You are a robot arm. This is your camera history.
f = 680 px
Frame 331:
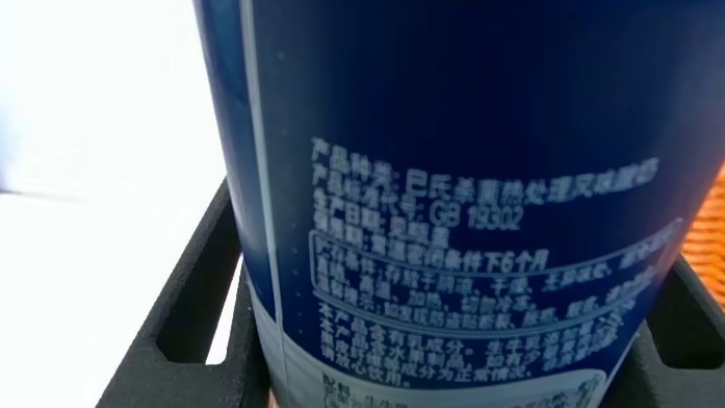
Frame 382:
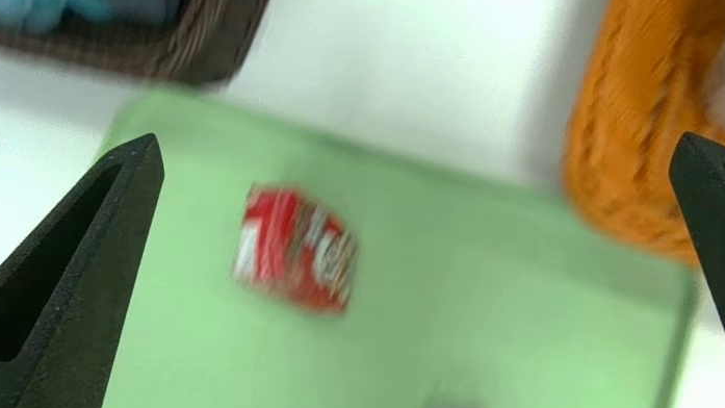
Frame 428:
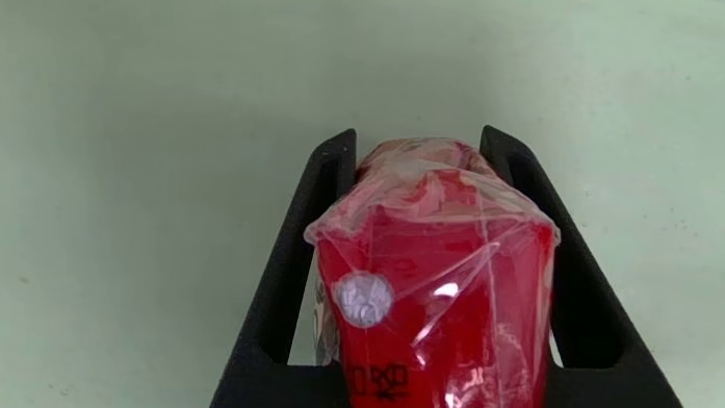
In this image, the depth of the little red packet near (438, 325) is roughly 0.067 m.
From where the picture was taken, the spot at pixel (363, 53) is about 0.156 m away.
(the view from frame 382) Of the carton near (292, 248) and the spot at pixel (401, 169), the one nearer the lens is the carton near (292, 248).
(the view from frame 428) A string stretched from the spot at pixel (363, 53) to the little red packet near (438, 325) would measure 0.101 m.
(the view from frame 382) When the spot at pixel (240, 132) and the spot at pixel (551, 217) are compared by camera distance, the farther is the spot at pixel (240, 132).
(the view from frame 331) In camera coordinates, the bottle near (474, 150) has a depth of 0.048 m.
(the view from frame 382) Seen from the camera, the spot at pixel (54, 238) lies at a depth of 0.091 m.
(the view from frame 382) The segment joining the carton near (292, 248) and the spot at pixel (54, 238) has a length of 0.245 m.
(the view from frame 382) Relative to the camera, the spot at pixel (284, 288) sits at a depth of 0.334 m.
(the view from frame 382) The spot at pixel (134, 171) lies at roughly 0.106 m from the camera.
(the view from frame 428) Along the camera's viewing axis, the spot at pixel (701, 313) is 0.161 m out.
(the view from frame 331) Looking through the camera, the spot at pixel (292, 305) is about 0.067 m away.
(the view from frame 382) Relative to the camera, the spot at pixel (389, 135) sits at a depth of 0.441 m.
